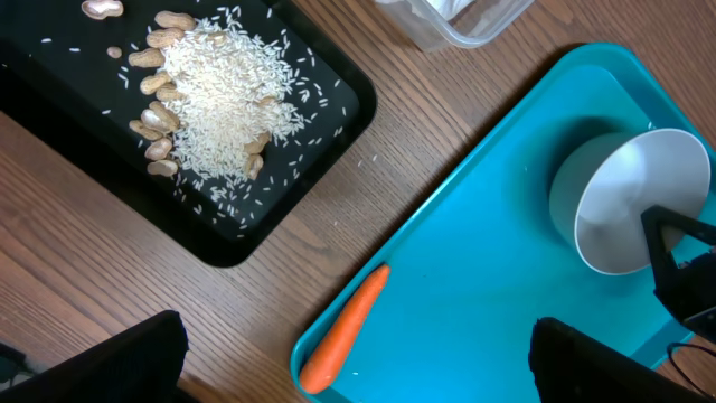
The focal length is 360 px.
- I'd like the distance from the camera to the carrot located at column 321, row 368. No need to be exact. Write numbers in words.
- thirty-two centimetres
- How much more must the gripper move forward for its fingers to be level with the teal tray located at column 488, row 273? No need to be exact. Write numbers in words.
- twenty-one centimetres
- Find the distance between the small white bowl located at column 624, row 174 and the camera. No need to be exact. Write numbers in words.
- thirty-three centimetres
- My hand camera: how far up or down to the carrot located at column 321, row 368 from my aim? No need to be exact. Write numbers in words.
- down by twenty centimetres
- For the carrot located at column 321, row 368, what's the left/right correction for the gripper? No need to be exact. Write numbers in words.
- left by three centimetres
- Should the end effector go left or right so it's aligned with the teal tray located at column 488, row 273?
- right
